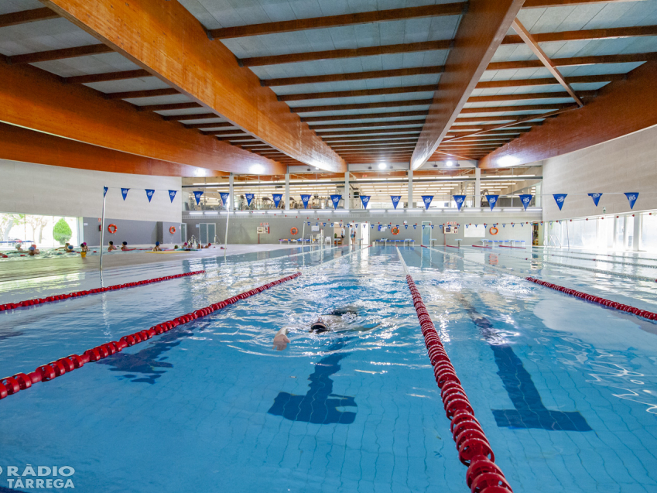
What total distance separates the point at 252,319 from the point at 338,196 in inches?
534

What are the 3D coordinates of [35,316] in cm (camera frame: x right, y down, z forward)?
(-314, 76, 403)

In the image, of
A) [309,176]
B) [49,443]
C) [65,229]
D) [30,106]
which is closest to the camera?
[49,443]

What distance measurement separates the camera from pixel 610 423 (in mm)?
1724

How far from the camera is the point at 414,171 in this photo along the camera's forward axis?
2038cm

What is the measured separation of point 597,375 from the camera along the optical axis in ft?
7.39

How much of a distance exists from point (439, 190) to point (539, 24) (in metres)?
21.4

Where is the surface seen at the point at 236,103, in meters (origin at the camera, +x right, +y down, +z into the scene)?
(-1.45, -2.28, 5.76)

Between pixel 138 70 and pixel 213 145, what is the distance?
3440 mm

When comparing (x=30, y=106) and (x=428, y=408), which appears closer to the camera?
(x=428, y=408)

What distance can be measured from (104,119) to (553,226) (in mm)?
21254

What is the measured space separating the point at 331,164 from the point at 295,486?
11303 millimetres

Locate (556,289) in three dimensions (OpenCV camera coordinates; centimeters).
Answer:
(355, 67, 540)

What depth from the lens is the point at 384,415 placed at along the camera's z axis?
74.9 inches

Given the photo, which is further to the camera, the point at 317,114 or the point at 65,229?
the point at 65,229

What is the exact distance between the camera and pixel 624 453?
151cm

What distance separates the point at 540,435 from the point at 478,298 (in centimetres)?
330

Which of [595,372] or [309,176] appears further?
[309,176]

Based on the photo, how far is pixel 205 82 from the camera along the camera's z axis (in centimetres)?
498

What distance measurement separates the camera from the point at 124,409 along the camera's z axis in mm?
2015

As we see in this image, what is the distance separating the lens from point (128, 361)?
9.02 feet

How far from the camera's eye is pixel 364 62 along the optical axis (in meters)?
5.91

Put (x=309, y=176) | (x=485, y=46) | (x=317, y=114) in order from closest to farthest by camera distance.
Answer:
1. (x=485, y=46)
2. (x=317, y=114)
3. (x=309, y=176)
